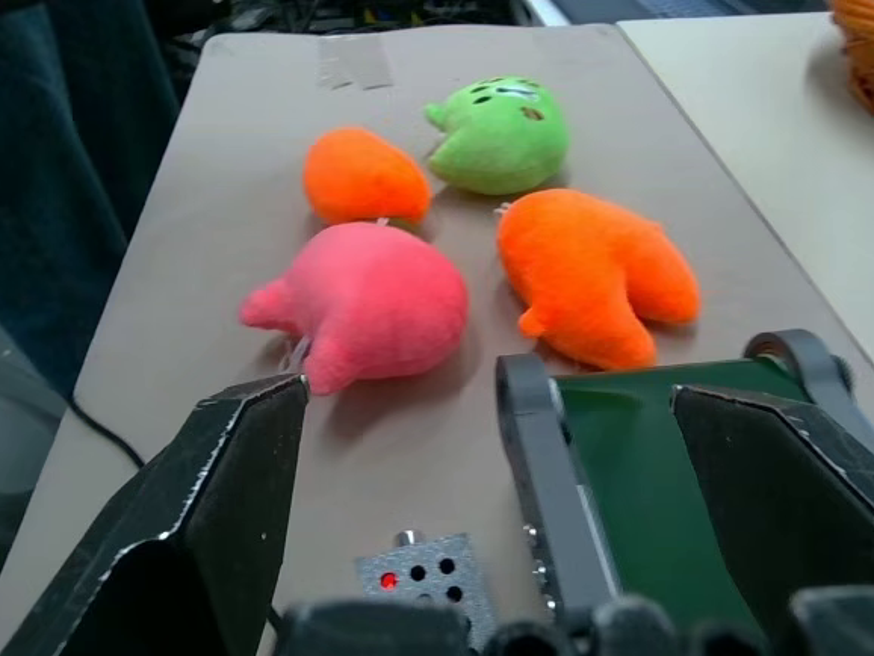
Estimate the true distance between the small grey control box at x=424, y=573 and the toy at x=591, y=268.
15.9 centimeters
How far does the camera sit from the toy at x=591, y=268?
28.2 centimeters
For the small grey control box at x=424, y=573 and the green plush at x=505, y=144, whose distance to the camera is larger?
the green plush
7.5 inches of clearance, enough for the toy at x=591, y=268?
yes
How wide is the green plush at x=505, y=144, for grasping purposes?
8.0 centimeters
